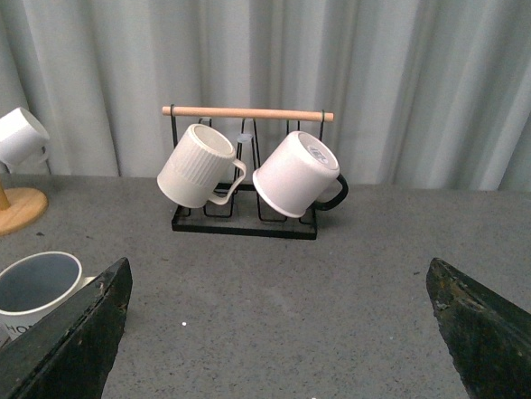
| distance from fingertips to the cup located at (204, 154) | 387 millimeters. |
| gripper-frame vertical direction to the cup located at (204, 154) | Down. |
